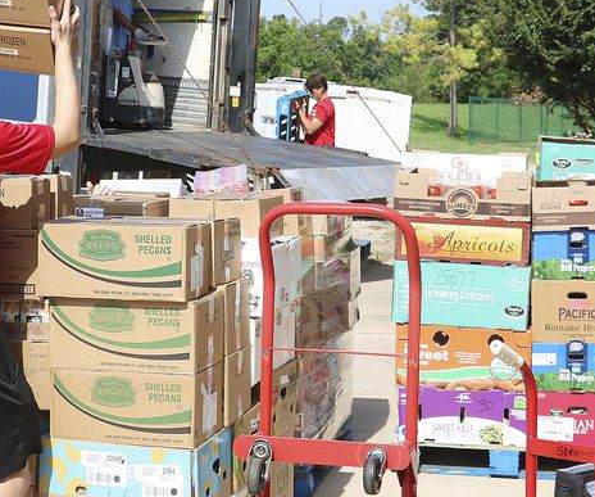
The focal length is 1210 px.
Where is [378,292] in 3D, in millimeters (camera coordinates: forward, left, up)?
(11856, -795, -425)

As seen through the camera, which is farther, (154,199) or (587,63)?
(587,63)

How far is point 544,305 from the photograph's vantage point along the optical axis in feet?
20.3

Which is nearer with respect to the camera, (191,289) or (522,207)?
(191,289)

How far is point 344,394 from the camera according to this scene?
21.8 feet

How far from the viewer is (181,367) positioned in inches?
161

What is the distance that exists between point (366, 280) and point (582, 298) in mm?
6465

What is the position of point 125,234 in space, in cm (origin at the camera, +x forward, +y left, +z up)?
(410, 59, 5)

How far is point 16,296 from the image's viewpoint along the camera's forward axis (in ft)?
14.0

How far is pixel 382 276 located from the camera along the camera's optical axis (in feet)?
42.4

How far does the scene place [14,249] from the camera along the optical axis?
4.26m

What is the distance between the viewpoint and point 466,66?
144 ft

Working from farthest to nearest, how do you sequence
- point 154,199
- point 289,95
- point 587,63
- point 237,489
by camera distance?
point 587,63 > point 289,95 > point 154,199 > point 237,489

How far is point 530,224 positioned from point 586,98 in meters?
17.9

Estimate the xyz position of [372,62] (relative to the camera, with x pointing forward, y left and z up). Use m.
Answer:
(53.60, -3.34, 8.27)

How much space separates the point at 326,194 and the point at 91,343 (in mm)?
6483

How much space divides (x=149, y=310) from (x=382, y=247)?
1093 cm

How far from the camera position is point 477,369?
20.5 ft

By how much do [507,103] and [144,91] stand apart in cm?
3580

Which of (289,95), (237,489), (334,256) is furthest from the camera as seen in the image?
(289,95)

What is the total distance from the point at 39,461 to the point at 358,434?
10.2ft

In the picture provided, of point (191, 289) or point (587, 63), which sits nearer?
point (191, 289)

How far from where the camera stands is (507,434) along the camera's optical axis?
628 centimetres
